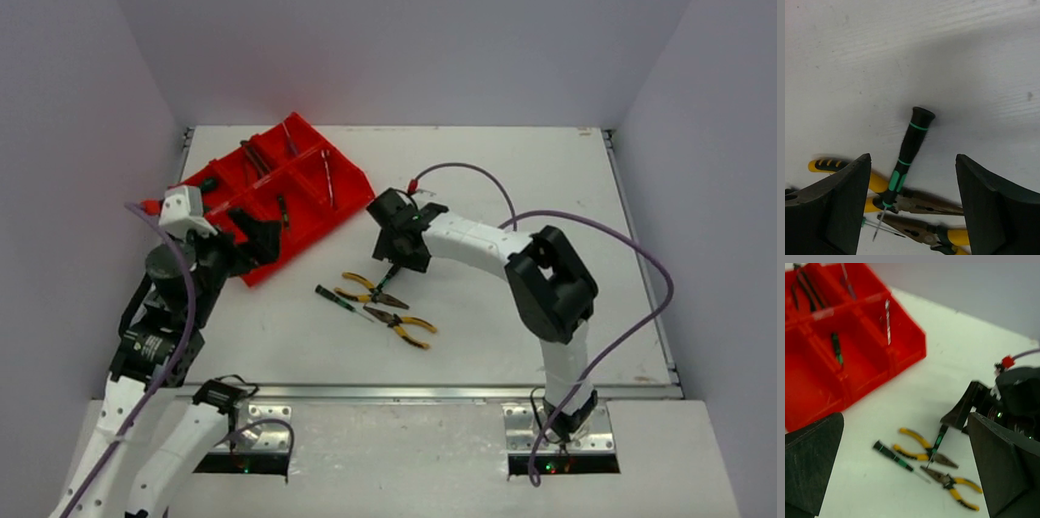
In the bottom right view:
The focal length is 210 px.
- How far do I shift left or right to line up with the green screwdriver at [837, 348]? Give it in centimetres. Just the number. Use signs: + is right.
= -16.2
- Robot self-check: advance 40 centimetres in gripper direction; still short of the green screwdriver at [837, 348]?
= no
